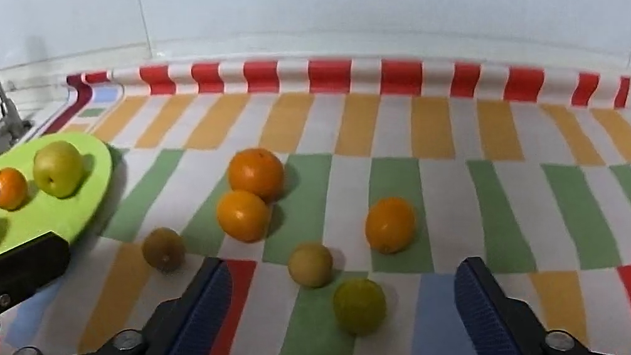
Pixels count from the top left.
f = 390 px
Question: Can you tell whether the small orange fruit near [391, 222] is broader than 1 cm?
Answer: Yes.

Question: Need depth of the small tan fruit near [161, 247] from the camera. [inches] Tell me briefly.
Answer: The distance between the lens and the small tan fruit near [161, 247] is 8.5 in.

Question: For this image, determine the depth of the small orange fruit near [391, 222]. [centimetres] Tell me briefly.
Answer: The small orange fruit near [391, 222] is at a depth of 22.9 cm.

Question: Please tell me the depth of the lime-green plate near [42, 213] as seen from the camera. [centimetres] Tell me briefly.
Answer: Along the camera's viewing axis, the lime-green plate near [42, 213] is 26.0 cm out.

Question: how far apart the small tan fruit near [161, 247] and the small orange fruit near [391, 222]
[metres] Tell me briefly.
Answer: The small tan fruit near [161, 247] and the small orange fruit near [391, 222] are 0.143 m apart.

